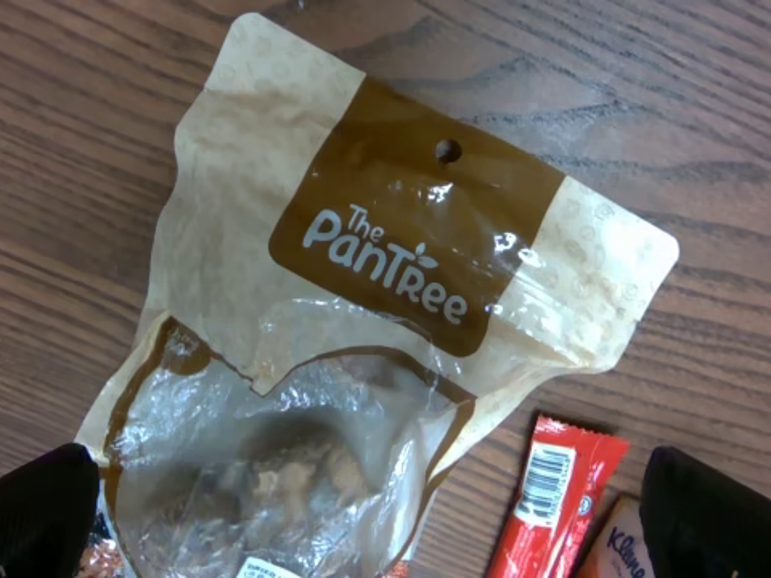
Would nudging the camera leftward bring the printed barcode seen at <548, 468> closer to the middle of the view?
No
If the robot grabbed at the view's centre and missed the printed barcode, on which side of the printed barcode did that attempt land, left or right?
Left
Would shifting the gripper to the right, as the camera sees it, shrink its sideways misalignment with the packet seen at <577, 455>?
Yes
